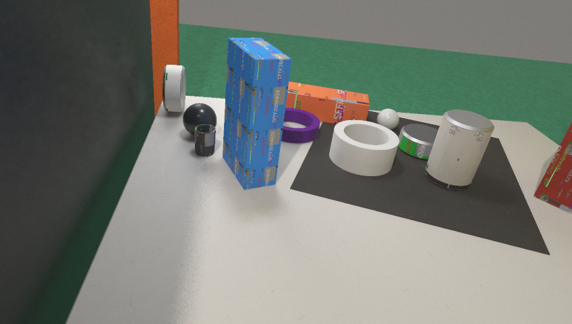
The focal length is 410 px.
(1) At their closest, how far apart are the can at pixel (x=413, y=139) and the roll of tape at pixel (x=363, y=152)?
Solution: ~3.9 cm.
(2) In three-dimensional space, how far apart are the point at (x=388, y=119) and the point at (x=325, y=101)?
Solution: ~12.6 cm.
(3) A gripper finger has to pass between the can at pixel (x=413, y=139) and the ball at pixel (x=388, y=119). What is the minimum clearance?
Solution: ~2.6 cm.
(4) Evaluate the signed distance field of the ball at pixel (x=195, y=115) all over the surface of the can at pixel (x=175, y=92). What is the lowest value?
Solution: ~4.1 cm.
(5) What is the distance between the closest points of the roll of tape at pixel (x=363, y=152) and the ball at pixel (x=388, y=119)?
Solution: ~7.7 cm.
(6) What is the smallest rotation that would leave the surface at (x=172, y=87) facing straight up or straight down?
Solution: ~66°.
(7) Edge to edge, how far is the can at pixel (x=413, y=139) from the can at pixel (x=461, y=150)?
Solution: ~1.8 cm.
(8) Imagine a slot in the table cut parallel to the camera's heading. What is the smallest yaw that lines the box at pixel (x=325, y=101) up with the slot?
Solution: ~86°.
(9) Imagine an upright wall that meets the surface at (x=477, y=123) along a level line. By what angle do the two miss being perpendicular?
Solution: ~0°.
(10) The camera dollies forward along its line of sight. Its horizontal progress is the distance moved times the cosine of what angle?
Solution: ~30°.
